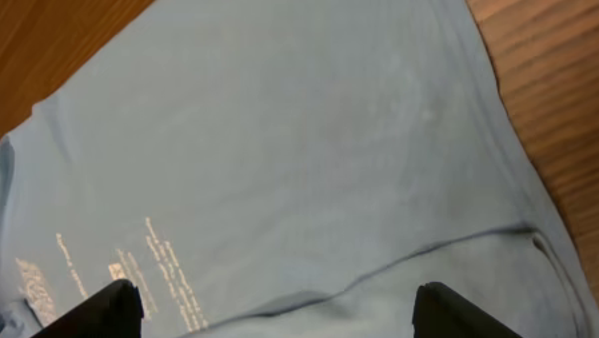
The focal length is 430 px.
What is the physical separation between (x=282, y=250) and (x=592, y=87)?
190 millimetres

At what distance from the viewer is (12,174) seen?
408 millimetres

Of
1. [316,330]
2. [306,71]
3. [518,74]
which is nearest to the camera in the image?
[518,74]

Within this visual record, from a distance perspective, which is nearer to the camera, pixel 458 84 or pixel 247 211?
pixel 458 84

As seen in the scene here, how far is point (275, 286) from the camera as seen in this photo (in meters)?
0.294

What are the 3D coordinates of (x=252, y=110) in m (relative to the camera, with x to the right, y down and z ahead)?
(-0.030, -0.037, 0.273)

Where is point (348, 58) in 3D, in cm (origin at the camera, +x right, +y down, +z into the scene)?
(2.7, -6.1, 23.8)

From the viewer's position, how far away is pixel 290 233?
280 mm

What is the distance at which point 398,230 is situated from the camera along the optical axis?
0.248 meters

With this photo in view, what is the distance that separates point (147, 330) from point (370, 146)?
25.3 cm

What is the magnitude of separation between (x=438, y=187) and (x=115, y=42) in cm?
24.7

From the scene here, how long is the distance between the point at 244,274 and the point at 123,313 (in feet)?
0.732

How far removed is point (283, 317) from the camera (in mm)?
297

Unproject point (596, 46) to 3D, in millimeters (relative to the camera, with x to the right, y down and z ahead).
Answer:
(128, -53, 189)

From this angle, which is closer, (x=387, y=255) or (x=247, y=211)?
(x=387, y=255)

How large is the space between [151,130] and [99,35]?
0.281ft

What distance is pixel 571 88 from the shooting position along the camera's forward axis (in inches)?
7.74

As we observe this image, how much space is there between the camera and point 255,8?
0.256 metres

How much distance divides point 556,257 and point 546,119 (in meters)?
0.067

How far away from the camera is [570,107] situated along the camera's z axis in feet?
0.651

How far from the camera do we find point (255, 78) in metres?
0.266

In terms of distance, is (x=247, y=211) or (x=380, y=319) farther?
(x=247, y=211)

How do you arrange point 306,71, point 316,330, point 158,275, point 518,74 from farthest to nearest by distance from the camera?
point 158,275
point 316,330
point 306,71
point 518,74
